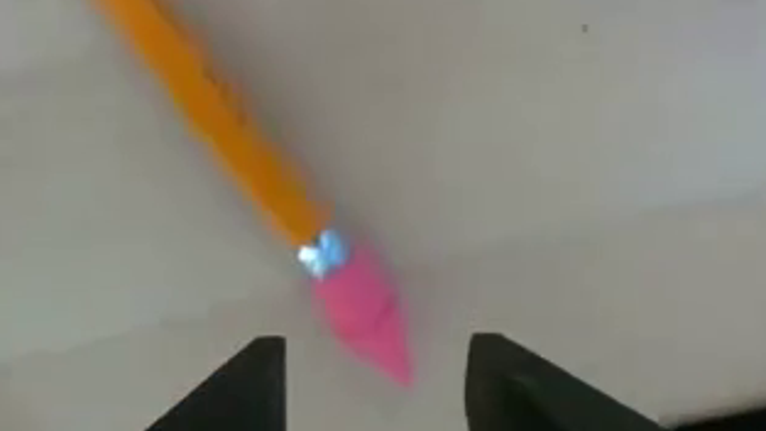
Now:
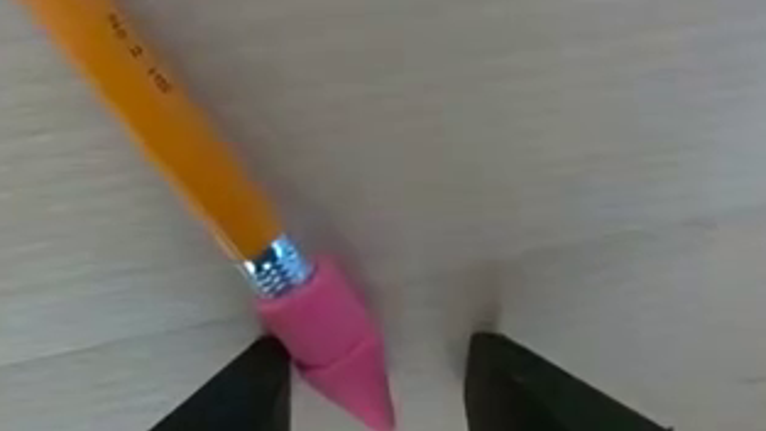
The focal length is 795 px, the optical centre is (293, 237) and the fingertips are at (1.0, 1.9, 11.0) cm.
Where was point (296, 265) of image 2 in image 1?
[338, 251]
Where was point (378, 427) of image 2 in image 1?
[398, 380]
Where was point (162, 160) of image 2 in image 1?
[241, 174]
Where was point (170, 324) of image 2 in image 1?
[240, 300]
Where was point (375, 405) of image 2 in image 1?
[396, 362]
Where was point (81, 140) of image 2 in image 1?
[177, 162]
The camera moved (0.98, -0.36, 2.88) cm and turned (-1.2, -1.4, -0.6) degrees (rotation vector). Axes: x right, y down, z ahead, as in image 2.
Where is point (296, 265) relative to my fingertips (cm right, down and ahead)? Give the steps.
Same point in image 1: (338, 251)
Lens distortion: small
Without the rotation = (338, 251) rotated by (1.2, 1.4, 0.6) degrees = (357, 235)
Parallax in x = 357 - 296 = 61 px
Pixels from centre = 357 - 293 = 64 px
Depth = (focal length * move right - pixels from centre * move ahead) / parallax = (795 * 0.98 - 64 * 2.88) / 61 = (779.1 - 184.32) / 61 = 594.78 / 61 = 9.8 cm
Right of the camera = (x - centre x) * depth / focal length = (296 - 293) * 9.8 / 795 = 0.0 cm
Down from the camera = (y - centre y) * depth / focal length = (265 - 237) * 9.8 / 795 = 0.3 cm
From the fingertips = (right, down, depth) - fingertips = (0.0, 0.3, 9.8) - (1.0, 1.9, 11.0) = (-1.0, -1.6, -1.2) cm
Between the fingers? no
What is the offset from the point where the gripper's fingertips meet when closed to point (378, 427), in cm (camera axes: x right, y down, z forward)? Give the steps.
Same point in image 1: (398, 380)
Lens distortion: small
Without the rotation = (398, 380) rotated by (1.2, 1.4, 0.6) degrees = (416, 365)
Parallax in y = 365 - 427 = -62 px
Pixels from centre = 365 - 237 = 128 px
Depth = (focal length * move down - pixels from centre * move ahead) / parallax = (795 * (-0.36) - 128 * 2.88) / (-62) = (-286.2 - 368.64) / (-62) = -654.84 / (-62) = 10.6 cm
Right of the camera = (x - centre x) * depth / focal length = (378 - 293) * 10.6 / 795 = 1.1 cm
Down from the camera = (y - centre y) * depth / focal length = (427 - 237) * 10.6 / 795 = 2.5 cm
From the fingertips = (right, down, depth) - fingertips = (1.1, 2.5, 10.6) - (1.0, 1.9, 11.0) = (0.1, 0.6, -0.4) cm
Between the fingers? yes
